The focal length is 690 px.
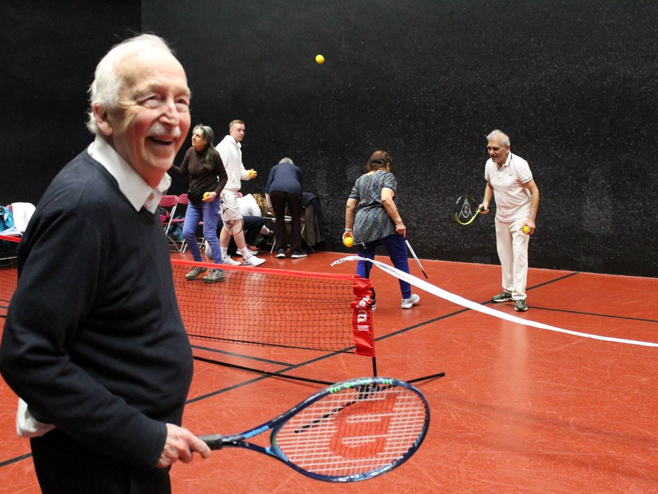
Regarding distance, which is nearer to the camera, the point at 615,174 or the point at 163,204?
the point at 615,174

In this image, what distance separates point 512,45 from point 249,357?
19.8 feet

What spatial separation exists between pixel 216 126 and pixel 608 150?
7095mm

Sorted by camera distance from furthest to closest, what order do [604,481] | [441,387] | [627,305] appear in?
1. [627,305]
2. [441,387]
3. [604,481]

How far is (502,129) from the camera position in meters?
9.38

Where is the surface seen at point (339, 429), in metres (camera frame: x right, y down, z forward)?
(0.04, 0.65, 2.43)

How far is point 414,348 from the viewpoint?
5.46m

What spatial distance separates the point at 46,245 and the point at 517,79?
342 inches

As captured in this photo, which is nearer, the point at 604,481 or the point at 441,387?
the point at 604,481

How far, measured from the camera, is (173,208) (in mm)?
12504

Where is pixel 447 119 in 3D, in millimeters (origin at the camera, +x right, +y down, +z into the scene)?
(1696, -1834, 9872)

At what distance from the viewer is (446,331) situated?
19.7 ft

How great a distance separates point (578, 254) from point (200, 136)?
5006 mm

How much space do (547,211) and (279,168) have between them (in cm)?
407

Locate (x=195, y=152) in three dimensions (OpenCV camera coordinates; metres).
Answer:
(-1.64, -1.16, 8.44)

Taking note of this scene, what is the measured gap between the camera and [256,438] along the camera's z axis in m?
3.71

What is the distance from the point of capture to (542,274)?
28.8 ft

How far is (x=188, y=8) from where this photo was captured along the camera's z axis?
505 inches

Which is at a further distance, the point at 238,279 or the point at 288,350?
the point at 238,279

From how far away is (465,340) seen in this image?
5660 millimetres

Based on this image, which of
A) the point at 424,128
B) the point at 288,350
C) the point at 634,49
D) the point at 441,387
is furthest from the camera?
the point at 424,128

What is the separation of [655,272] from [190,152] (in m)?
5.85

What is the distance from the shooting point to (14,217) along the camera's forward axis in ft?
33.1
